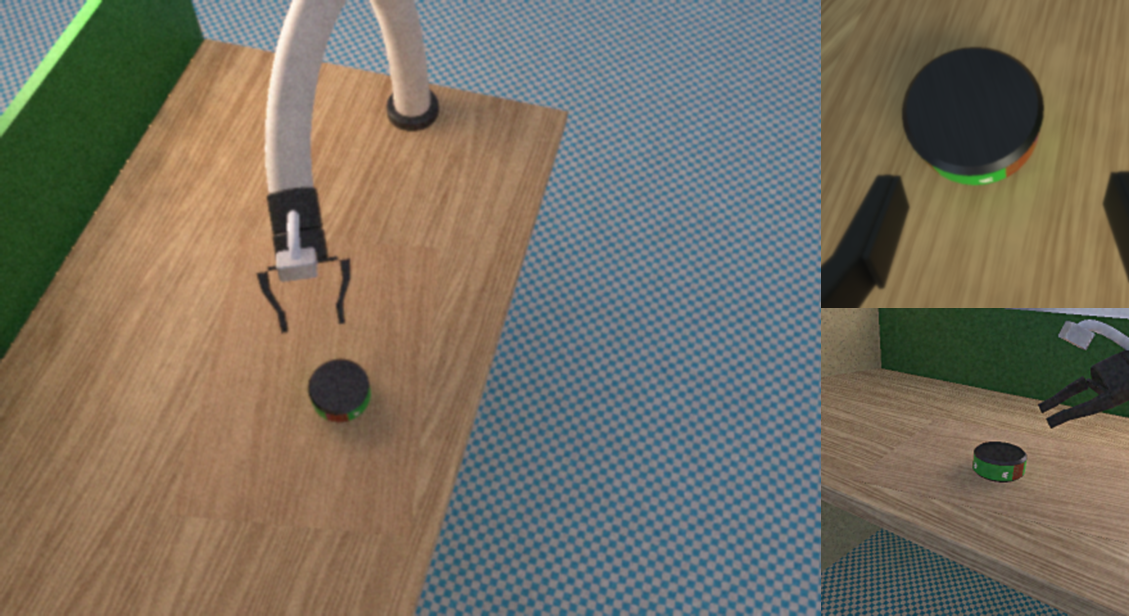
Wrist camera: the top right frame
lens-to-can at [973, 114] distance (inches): 7.0
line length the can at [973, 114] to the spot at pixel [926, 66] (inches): 1.7
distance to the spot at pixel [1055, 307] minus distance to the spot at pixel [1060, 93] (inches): -1.5
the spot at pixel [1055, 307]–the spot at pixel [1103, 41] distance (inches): 7.4
